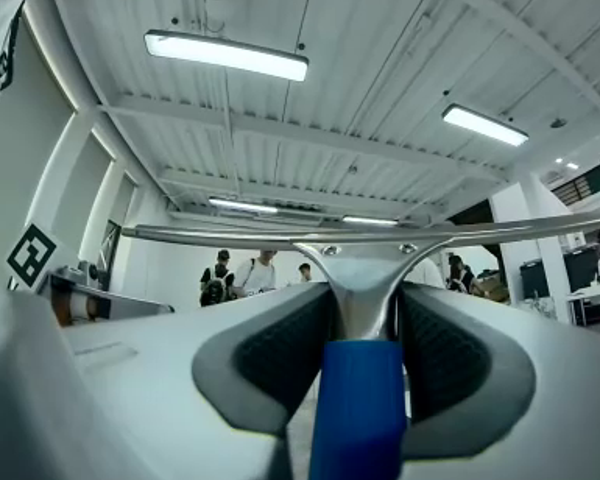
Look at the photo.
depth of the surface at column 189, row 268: 5.358 metres
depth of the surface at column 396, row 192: 4.040 metres
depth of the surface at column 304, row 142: 2.447 metres
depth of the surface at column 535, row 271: 2.417 metres
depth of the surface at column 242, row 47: 1.234 metres
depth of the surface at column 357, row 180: 3.692 metres
